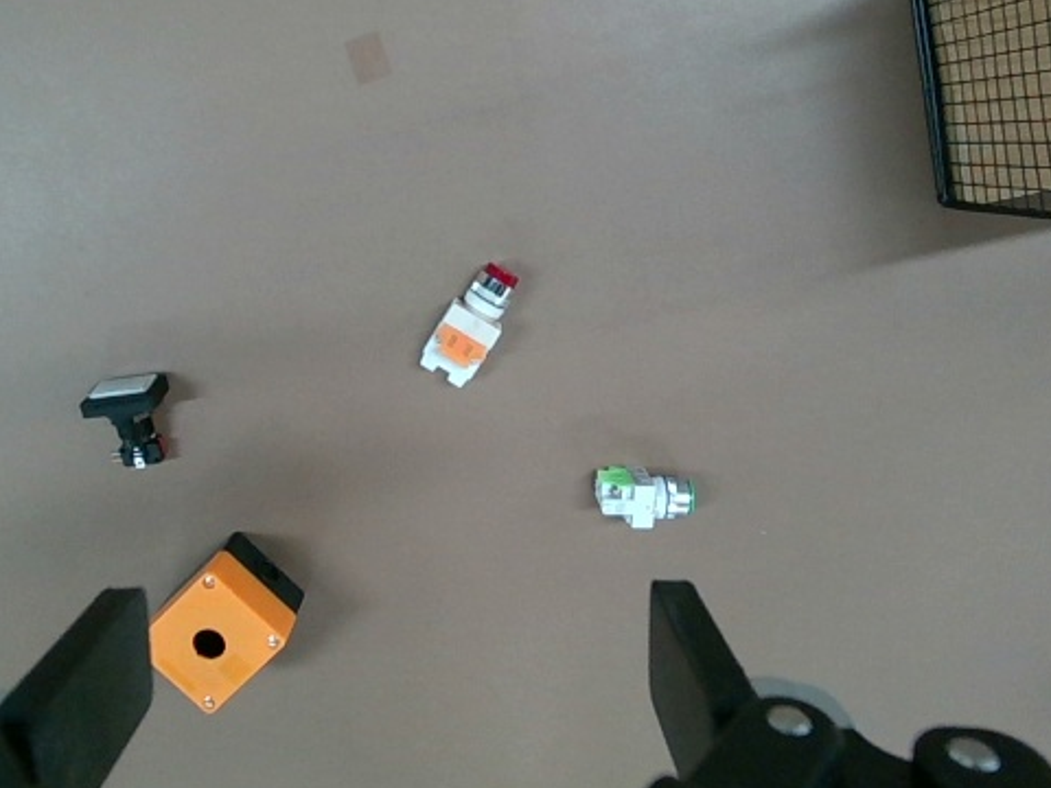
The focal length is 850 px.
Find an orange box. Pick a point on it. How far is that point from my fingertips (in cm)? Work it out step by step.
Where the fingertips would meet: pixel (404, 603), depth ≈ 16.4 cm
Orange box: pixel (228, 618), depth ≈ 55.6 cm
Forward = object depth − fingertip depth = 55.6 − 16.4 = 39.2 cm
Right of the fingertips ≈ -14.0 cm
Down from the fingertips ≈ 15.9 cm
Distance = √(forward² + right² + down²) = √(39.2² + (-14.0)² + 15.9²) = 44.6 cm
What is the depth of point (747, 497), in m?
0.599
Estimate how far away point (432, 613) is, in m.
0.621
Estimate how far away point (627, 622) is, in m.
0.617
